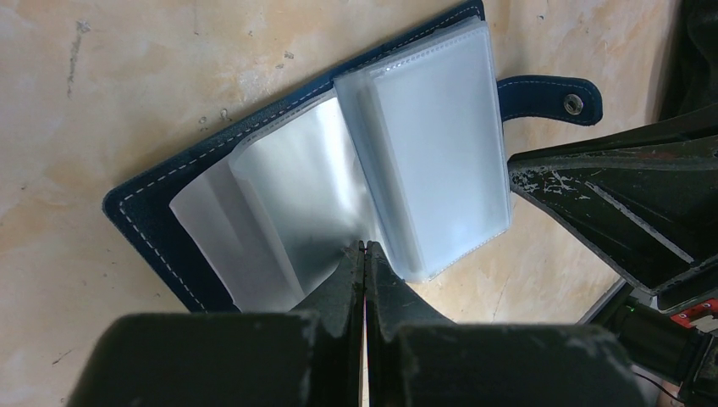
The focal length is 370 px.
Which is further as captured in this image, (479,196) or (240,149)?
(479,196)

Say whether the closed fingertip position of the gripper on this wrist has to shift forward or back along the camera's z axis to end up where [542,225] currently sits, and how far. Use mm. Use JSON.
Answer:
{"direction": "forward", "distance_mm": 103}

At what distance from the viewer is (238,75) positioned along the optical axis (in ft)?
0.361

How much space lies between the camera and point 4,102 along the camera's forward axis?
0.268 ft

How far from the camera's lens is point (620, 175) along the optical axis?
0.475 ft

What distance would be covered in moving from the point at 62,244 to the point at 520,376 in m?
0.113

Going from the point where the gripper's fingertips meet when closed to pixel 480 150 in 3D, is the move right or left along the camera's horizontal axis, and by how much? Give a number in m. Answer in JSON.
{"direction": "right", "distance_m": 0.048}

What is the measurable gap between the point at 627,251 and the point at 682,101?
24.6cm

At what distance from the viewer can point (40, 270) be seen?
93 millimetres

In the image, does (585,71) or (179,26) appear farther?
(585,71)

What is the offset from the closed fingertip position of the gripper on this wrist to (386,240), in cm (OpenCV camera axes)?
(0.9, -0.4, 0.6)

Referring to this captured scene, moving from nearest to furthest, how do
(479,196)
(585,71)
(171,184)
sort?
(171,184) → (479,196) → (585,71)

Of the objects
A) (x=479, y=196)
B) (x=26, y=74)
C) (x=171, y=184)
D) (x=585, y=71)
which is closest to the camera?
(x=26, y=74)

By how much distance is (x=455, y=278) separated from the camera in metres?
0.207

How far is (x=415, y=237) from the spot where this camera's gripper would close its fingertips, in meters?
0.022

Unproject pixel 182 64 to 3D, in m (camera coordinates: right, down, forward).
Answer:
(-0.051, -0.038, 0.100)

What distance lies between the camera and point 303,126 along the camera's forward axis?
121 millimetres

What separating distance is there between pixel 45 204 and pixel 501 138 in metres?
0.157

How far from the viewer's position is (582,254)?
30.9 cm

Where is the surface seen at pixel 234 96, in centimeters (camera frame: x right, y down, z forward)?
(-4.0, -3.3, 11.1)

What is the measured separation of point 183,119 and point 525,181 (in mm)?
142

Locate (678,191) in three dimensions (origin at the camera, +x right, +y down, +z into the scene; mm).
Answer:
(119, -5, 137)

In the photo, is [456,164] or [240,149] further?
[456,164]

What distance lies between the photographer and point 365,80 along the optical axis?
12.2 cm

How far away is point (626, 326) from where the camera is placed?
0.367m

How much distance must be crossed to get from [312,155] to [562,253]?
241 millimetres

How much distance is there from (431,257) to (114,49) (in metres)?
0.132
